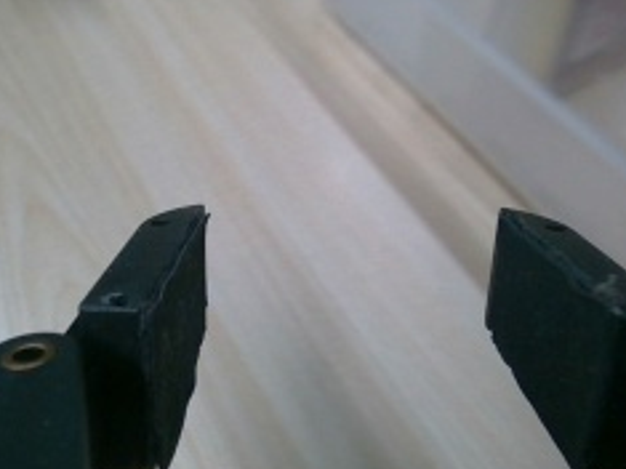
| Euclidean the spot at (x=123, y=107)–the spot at (x=446, y=201) (inches) | 5 |
| depth at the spot at (x=486, y=73) (inches) | 6 |
| the spot at (x=512, y=422) depth estimate (inches) | 6 |
